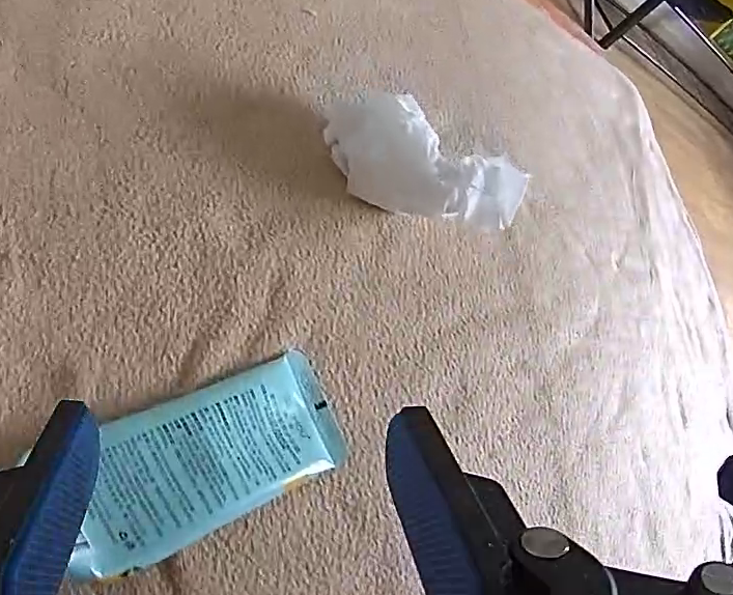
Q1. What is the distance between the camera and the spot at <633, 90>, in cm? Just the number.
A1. 55.7

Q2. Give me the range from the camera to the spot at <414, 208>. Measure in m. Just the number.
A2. 0.236

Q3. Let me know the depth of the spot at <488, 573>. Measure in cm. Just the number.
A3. 7.9

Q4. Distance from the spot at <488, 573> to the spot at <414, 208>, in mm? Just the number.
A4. 172

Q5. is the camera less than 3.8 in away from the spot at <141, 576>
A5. no

